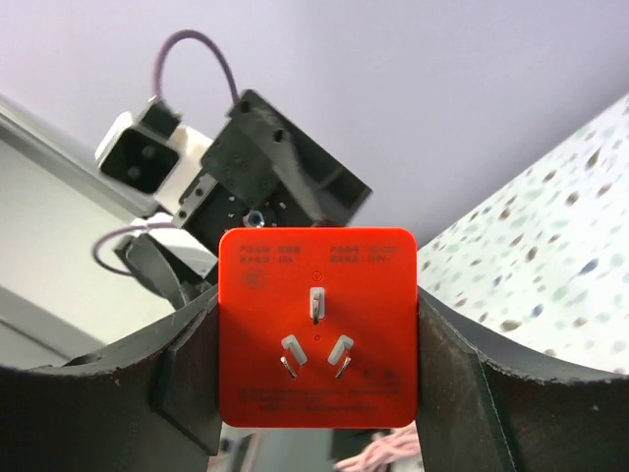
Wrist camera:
point (123, 296) vs point (400, 176), which is further away
point (123, 296)
What depth does the camera see point (273, 369) at? A rough figure will do.
about 11 centimeters
So how far away from us is point (37, 298) in this picture? A rough figure will do.
about 247 centimeters
Can you estimate how far point (322, 154) is from point (306, 283)? A rough figure will do.
about 14 centimeters
Range to point (232, 287)? A rough figure will do.
about 11 centimeters
How far off is point (232, 287) from point (400, 176)? A rough figure will do.
about 66 centimeters
